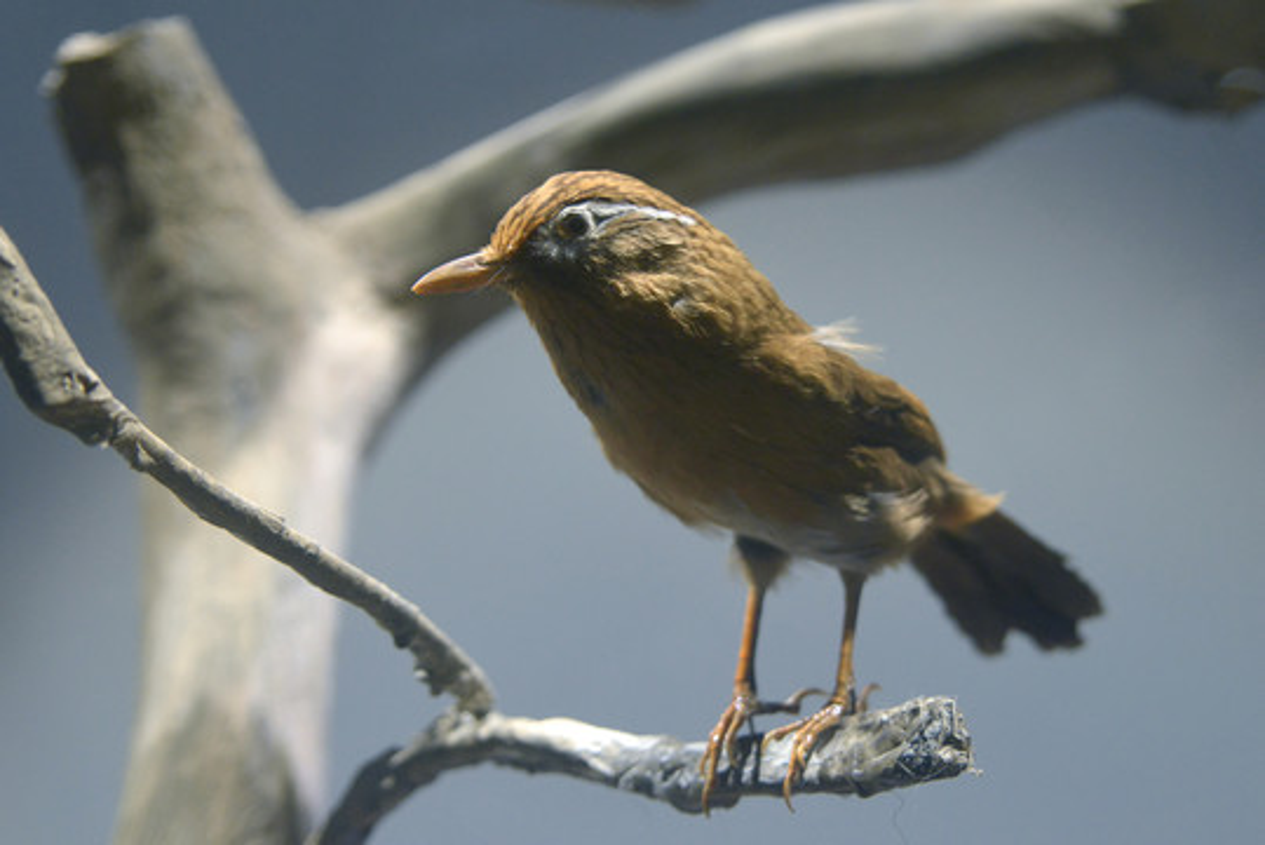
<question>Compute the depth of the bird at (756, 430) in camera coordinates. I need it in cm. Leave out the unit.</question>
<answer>41.6</answer>
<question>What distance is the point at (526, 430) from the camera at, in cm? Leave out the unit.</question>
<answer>58.0</answer>
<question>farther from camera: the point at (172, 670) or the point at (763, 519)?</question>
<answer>point at (172, 670)</answer>
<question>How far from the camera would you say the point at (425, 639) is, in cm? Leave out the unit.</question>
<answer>46.2</answer>
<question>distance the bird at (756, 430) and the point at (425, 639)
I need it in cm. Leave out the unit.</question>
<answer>11.5</answer>
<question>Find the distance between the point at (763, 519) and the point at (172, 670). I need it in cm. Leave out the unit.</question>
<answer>26.4</answer>
